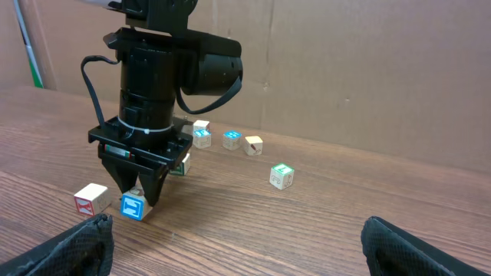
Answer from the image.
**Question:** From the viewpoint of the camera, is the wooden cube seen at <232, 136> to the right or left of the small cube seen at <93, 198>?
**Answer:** right

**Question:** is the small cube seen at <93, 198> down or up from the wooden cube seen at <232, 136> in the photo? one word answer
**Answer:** down

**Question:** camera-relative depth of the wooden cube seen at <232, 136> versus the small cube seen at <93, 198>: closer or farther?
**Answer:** farther

